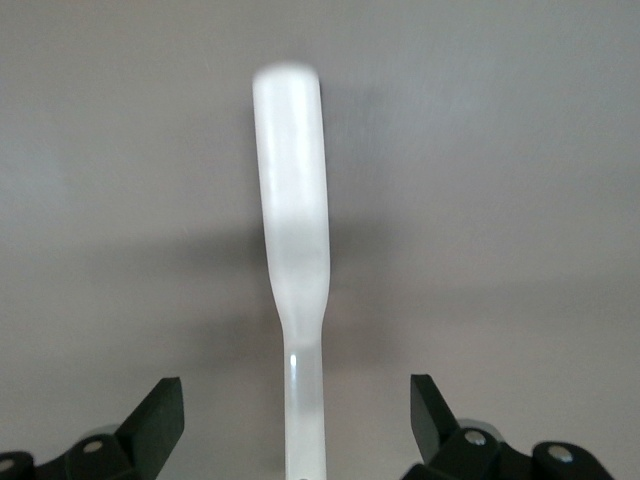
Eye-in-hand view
Measure the straight-line distance from the spot at pixel 35,309 to the brush handle at 290,199.
22.8cm
I need to know: is the spot at pixel 35,309 over 10cm from the camera? True or false?
true
So how much further back is the spot at pixel 19,407 than the brush handle at 290,199, then?
9.0cm
Need depth of the spot at pixel 527,43 from the camera.
24.6cm
